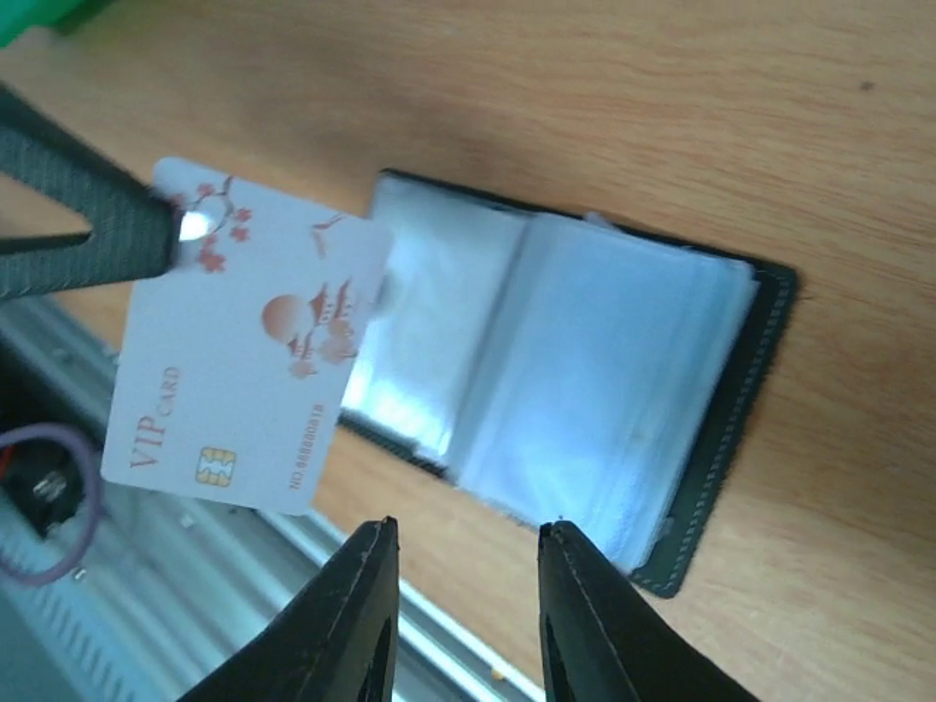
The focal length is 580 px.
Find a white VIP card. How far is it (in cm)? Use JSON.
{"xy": [242, 340], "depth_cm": 13.9}
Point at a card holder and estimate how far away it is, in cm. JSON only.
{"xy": [661, 574], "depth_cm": 16.9}
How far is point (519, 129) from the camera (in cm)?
20.7
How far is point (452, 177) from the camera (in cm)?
21.9
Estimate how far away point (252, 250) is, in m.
0.13
